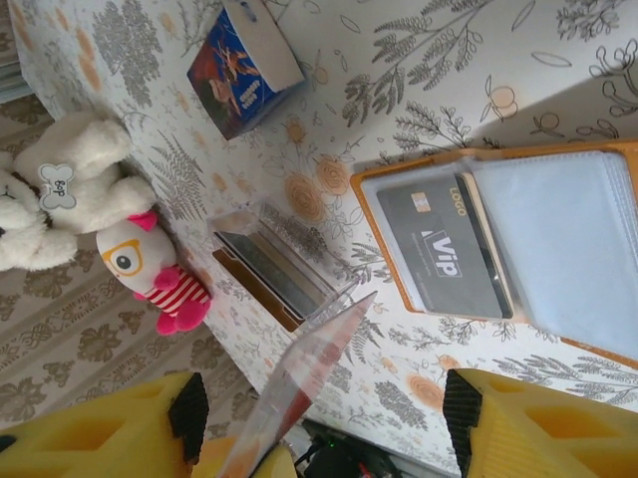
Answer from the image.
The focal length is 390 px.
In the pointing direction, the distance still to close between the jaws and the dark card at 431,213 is 12.0 cm.
